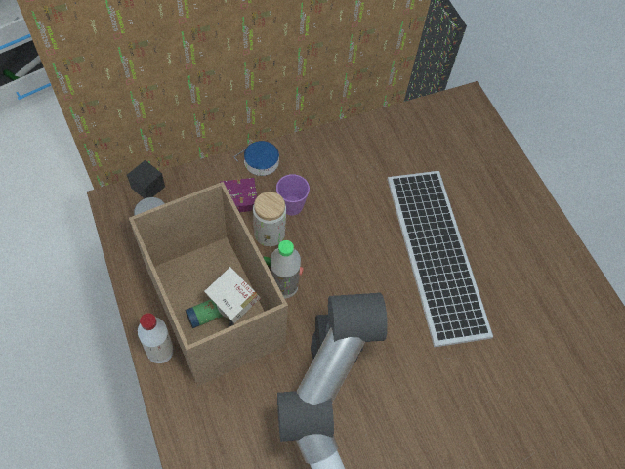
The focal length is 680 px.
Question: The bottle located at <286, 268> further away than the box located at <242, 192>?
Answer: no

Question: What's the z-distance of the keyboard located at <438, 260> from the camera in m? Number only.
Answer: 1.54

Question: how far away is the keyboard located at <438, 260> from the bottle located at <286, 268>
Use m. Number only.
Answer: 0.38

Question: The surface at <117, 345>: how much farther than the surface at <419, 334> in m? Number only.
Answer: 0.69

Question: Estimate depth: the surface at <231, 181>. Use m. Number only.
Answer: 1.60

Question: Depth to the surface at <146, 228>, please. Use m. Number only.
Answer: 1.36

